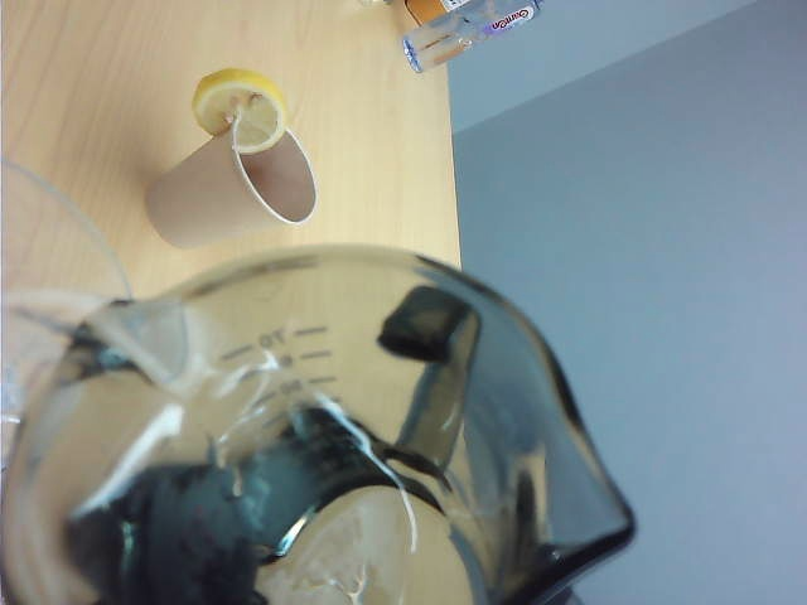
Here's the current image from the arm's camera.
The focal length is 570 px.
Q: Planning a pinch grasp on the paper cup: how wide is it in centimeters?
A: 6.1 centimeters
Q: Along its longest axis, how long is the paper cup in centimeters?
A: 11.0 centimeters
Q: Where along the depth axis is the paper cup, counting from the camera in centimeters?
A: 35.0 centimeters
